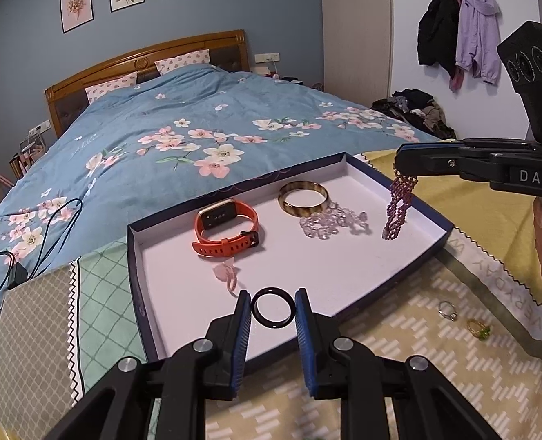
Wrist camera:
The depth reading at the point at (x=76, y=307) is 19.1 cm.
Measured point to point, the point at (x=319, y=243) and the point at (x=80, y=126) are 164.6 cm apart.
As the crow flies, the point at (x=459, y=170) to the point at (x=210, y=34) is 227.3 cm.
